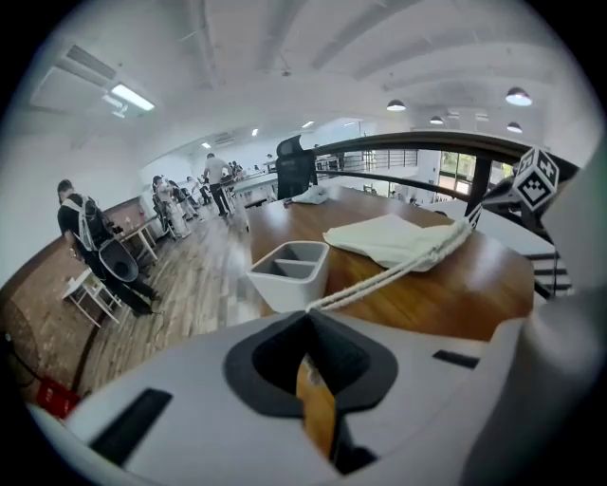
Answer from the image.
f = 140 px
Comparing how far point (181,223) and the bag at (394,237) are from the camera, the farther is point (181,223).
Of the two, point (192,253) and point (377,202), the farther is point (192,253).
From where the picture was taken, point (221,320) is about 1.0 m away.
